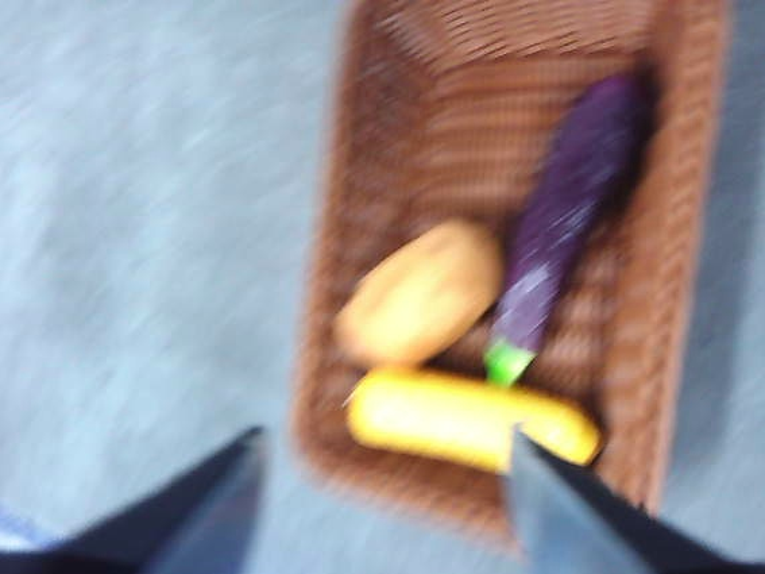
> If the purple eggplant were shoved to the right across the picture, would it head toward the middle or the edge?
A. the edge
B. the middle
A
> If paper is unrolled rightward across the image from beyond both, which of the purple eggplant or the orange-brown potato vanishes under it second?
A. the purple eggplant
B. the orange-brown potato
A
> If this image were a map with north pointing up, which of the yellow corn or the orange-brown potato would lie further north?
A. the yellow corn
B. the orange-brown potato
B
